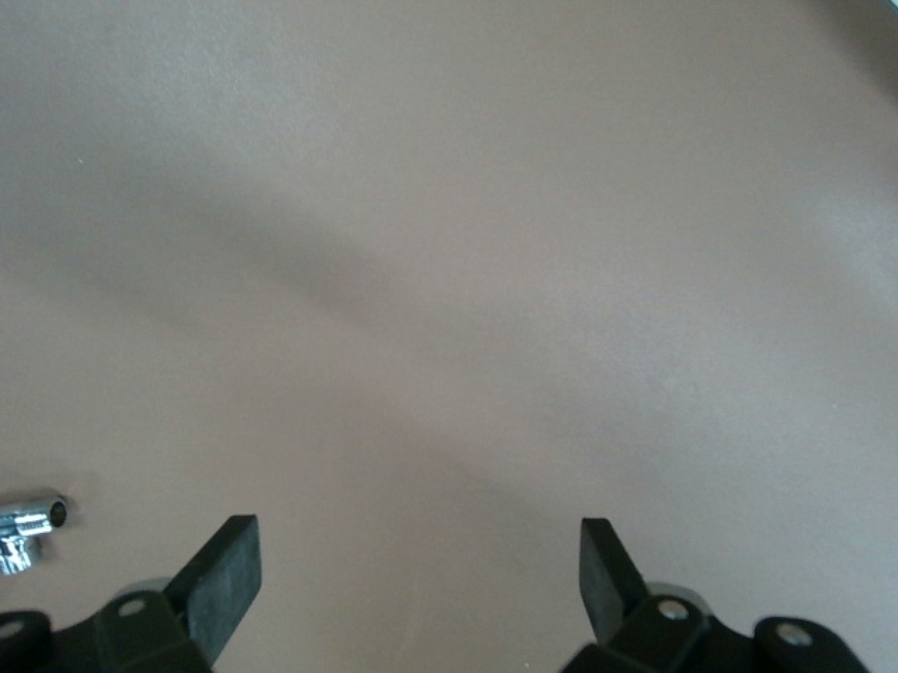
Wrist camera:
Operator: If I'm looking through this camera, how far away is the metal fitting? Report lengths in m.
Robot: about 0.29 metres
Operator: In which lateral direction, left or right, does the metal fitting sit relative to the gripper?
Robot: left
